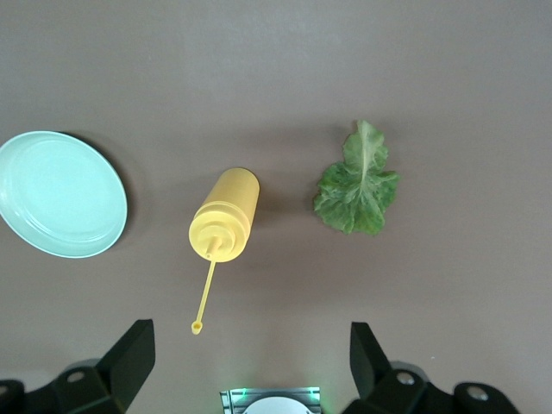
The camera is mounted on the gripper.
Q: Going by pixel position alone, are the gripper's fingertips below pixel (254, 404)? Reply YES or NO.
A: NO
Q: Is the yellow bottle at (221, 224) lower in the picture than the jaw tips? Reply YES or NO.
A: NO
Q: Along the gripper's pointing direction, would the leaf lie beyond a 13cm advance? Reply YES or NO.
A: YES
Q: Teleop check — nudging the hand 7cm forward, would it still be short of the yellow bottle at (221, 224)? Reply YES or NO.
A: YES
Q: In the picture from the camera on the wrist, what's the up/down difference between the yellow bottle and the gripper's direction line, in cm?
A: 2.2cm up
